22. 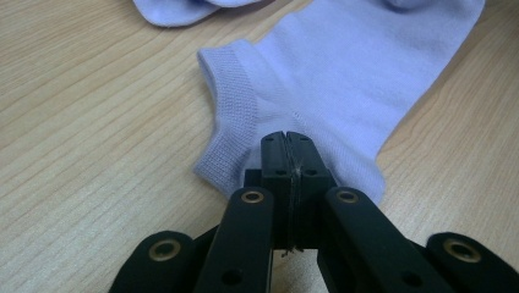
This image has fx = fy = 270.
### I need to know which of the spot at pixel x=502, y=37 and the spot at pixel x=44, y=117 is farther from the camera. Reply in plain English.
The more distant is the spot at pixel x=502, y=37.

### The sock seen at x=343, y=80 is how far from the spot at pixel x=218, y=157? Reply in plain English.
Roughly 73mm.

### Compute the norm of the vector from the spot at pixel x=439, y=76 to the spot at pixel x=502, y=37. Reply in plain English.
I'd say 63mm.

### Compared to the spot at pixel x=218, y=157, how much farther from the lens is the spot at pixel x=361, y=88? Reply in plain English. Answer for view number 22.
The spot at pixel x=361, y=88 sits 30mm further back.

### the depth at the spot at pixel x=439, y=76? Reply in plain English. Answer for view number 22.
Looks like 142mm.

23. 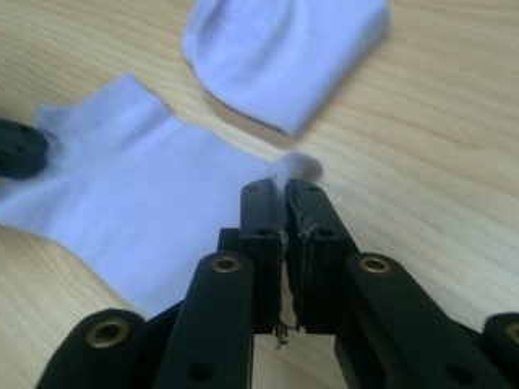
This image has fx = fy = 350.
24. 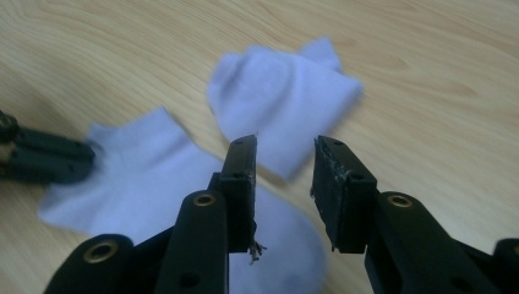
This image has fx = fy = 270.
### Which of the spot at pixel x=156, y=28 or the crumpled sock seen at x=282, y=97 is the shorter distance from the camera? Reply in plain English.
That's the crumpled sock seen at x=282, y=97.

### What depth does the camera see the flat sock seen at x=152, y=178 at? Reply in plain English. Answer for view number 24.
Roughly 171mm.

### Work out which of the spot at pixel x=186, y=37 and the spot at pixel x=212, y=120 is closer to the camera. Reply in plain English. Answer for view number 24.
I'd say the spot at pixel x=212, y=120.

